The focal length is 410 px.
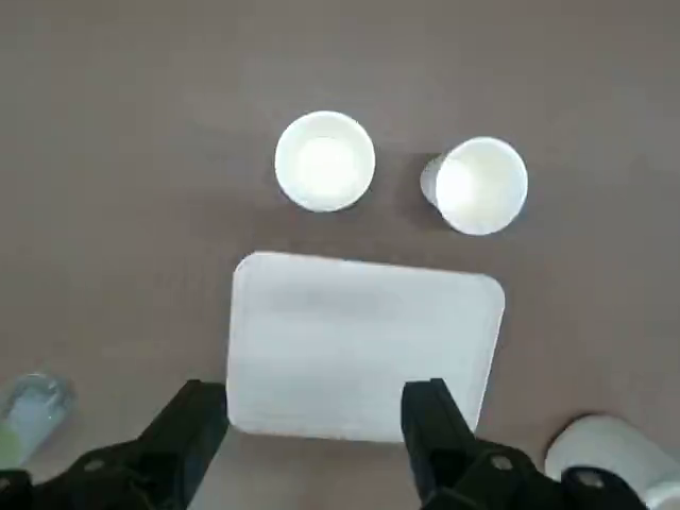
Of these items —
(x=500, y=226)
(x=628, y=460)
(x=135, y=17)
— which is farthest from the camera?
(x=628, y=460)

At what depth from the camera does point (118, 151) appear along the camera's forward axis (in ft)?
1.37

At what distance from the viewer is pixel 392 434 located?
504 mm

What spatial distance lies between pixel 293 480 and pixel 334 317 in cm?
22.4

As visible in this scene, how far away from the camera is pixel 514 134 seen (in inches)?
17.24

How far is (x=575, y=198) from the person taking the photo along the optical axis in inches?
18.00

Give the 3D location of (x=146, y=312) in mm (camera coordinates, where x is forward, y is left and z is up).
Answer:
(456, 220, -60)

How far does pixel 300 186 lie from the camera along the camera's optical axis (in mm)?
396

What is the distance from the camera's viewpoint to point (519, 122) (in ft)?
1.43

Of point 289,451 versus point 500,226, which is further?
point 289,451

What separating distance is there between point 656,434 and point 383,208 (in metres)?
0.47

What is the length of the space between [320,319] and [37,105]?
1.178ft

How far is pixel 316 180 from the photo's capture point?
43.0 cm

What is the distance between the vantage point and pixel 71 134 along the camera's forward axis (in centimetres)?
41.1

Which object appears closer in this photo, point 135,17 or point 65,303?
point 135,17

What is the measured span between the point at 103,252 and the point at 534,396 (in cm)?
53.3

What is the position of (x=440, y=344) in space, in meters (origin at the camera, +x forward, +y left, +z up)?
(0.483, -0.114, -0.100)

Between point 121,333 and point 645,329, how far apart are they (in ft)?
2.04

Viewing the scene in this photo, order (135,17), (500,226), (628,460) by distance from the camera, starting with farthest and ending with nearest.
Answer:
1. (628,460)
2. (135,17)
3. (500,226)

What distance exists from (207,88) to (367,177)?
7.88 inches

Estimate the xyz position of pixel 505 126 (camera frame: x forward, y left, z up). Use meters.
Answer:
(0.435, -0.172, 0.141)

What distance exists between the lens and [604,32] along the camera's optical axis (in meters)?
0.42

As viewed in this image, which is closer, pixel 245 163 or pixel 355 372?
pixel 245 163
